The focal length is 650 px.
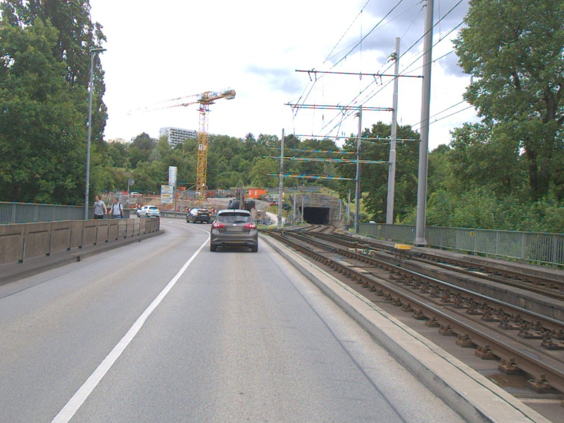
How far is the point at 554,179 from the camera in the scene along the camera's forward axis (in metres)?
61.4

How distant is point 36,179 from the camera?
1180 inches

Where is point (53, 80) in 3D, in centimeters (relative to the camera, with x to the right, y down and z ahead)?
(-1193, -650, 3328)

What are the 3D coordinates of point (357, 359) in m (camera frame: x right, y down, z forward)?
(0.77, 1.45, 6.75)

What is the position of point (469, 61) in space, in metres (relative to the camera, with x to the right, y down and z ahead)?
(18.26, -13.88, 64.31)

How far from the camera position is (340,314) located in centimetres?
970

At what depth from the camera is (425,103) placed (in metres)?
32.2

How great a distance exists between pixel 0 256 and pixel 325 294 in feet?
20.8

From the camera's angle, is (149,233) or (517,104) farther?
(517,104)

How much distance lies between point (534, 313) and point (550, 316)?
853mm

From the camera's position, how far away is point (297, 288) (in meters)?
12.8

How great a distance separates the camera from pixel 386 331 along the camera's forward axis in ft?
25.7

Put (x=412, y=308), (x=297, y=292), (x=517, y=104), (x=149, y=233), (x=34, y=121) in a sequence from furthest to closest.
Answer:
(x=517, y=104), (x=149, y=233), (x=34, y=121), (x=297, y=292), (x=412, y=308)

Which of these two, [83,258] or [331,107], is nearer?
[83,258]

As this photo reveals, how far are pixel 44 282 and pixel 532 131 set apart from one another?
48999mm

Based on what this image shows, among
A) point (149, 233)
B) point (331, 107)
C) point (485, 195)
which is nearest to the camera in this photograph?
point (149, 233)

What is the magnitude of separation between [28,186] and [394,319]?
2814 cm

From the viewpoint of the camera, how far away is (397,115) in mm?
43479

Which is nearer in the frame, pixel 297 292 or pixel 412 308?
pixel 412 308

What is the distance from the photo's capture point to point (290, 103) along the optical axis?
43079mm

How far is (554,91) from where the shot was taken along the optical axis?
64.4 metres

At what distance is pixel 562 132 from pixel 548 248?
120 ft

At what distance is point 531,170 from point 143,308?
52.2 meters
